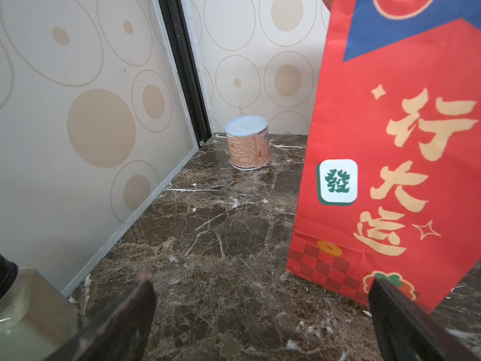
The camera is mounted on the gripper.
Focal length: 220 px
How much more forward travel do the fingers need to be level with the red paper bag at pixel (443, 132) (m)? Roughly is fine.
0.04 meters

left or right of the jaws: the red paper bag
Right

The red paper bag: how far above or below the gripper axis, as the wrist camera sees it (m)? Roughly is fine.
0.05 meters up

